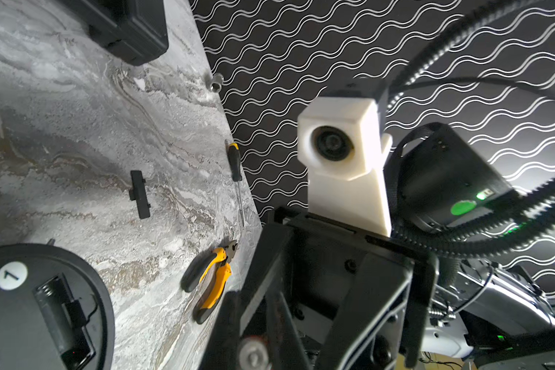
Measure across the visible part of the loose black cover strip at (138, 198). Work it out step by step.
True span ≈ 5.6 cm
Edges: (134, 170), (142, 218)
Apparent span = √((142 − 134)² + (218 − 170)²) = 49 px
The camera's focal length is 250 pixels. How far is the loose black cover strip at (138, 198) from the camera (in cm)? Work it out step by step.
Depth = focal length × true span ÷ apparent span = 250 × 5.6 ÷ 49 = 28.6 cm
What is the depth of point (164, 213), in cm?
33.5
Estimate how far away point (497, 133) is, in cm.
52.6
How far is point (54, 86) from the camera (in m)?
0.235
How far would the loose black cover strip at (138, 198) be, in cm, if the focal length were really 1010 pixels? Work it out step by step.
Depth = focal length × true span ÷ apparent span = 1010 × 5.6 ÷ 49 = 115.4 cm
